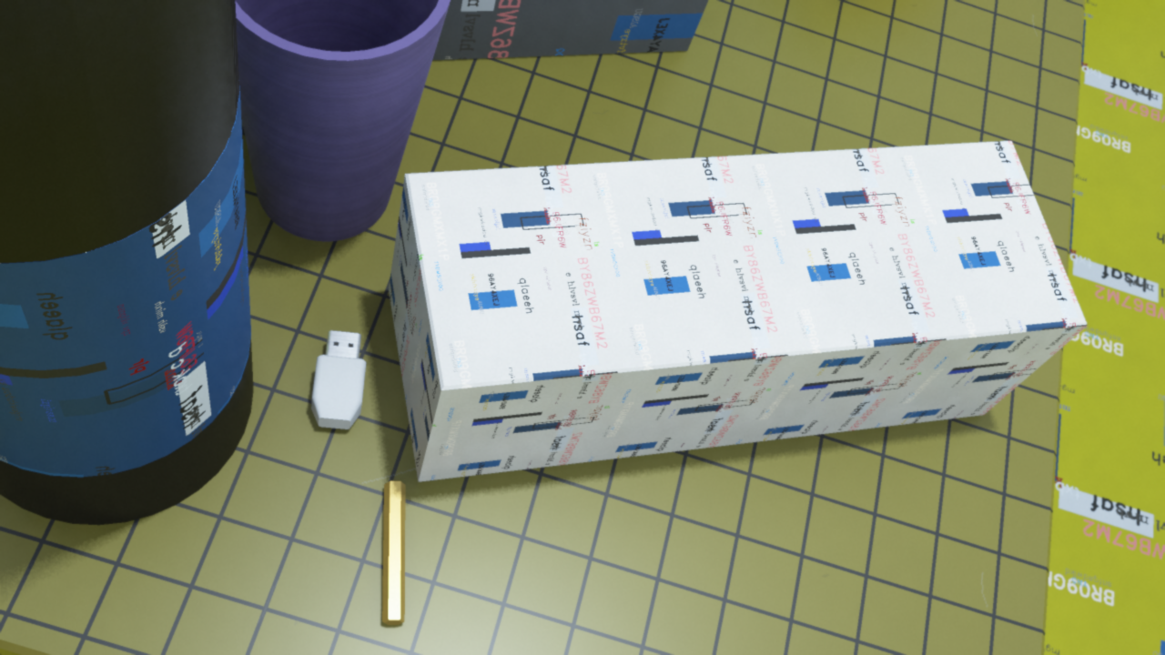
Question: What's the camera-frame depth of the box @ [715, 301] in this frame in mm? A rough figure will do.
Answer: 382 mm

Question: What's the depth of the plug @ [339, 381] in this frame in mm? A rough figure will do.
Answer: 411 mm

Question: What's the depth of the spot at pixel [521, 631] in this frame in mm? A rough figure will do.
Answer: 397 mm

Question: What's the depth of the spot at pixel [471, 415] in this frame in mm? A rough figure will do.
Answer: 372 mm

